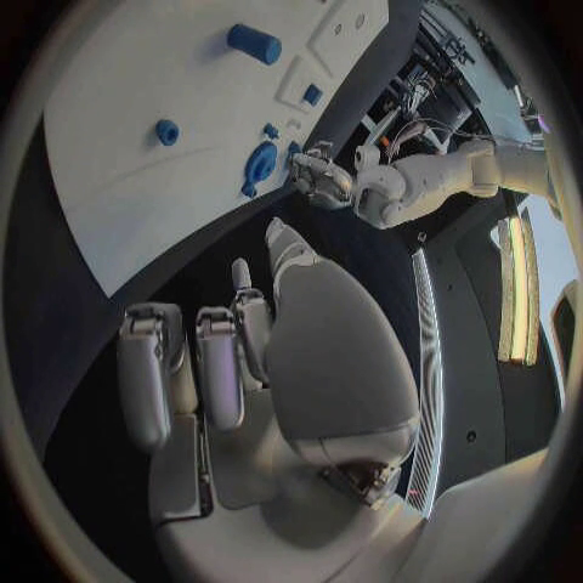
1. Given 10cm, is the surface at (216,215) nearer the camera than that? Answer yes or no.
no
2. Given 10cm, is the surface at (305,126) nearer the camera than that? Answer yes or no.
no
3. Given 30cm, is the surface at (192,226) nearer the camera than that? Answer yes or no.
yes
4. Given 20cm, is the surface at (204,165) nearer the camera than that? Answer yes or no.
yes
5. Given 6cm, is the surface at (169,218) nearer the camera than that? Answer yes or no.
no
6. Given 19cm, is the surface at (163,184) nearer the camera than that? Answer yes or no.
yes
